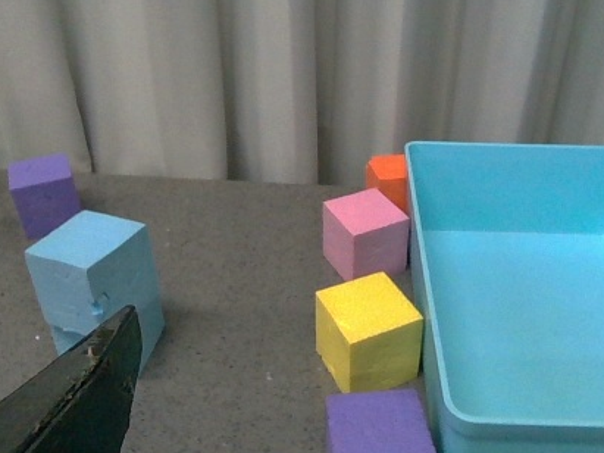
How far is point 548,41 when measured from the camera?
617 mm

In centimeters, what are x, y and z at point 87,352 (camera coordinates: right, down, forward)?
(-3.1, 1.8, 8.6)

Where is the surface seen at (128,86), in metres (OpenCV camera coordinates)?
(-0.199, -0.162, 0.671)

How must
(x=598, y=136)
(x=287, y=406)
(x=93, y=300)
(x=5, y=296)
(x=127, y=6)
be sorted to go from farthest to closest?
(x=598, y=136)
(x=127, y=6)
(x=5, y=296)
(x=287, y=406)
(x=93, y=300)

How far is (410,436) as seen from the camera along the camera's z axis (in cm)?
33.8

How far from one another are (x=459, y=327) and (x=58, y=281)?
31.5 cm

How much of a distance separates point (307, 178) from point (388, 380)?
1.117 ft

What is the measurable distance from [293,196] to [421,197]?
15.8 centimetres

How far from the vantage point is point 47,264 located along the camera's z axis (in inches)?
15.75

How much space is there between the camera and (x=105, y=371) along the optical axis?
86mm

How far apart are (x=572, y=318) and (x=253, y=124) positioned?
41.2cm

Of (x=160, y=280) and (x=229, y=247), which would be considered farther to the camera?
(x=229, y=247)

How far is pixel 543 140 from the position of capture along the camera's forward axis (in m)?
0.720

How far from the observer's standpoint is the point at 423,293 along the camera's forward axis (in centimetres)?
40.4

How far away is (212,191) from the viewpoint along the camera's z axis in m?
0.695

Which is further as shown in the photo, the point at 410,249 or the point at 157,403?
the point at 410,249

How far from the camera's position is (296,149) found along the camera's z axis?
27.35 inches

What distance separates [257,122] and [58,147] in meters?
0.249

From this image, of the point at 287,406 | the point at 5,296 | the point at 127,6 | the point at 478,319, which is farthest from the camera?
the point at 127,6

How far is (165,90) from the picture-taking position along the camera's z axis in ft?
2.140

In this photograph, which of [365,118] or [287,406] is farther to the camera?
[365,118]

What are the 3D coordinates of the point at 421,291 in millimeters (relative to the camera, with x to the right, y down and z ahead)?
(88, 48, 435)

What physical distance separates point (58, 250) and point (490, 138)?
497 mm
